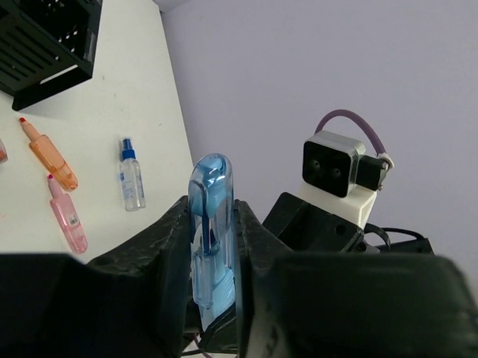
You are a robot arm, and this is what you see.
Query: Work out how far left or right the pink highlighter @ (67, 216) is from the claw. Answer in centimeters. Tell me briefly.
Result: Just about 20.7 cm left.
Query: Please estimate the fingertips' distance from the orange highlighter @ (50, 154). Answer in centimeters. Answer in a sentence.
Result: The fingertips are 34.6 cm from the orange highlighter @ (50, 154).
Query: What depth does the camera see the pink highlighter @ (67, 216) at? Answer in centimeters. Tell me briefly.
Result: Somewhere near 41.4 cm.
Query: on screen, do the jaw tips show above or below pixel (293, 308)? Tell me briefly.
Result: In the image, the jaw tips are above pixel (293, 308).
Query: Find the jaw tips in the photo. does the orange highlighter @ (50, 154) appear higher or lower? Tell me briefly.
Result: The orange highlighter @ (50, 154) is higher in the photo.
